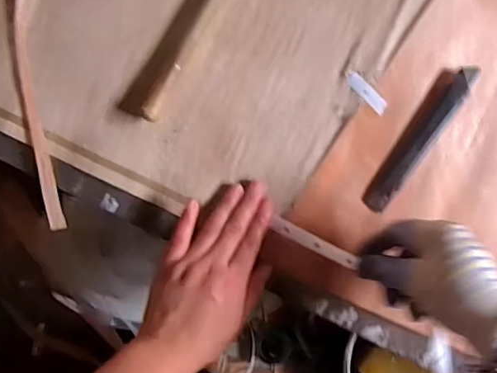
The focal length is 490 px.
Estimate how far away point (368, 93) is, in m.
0.45
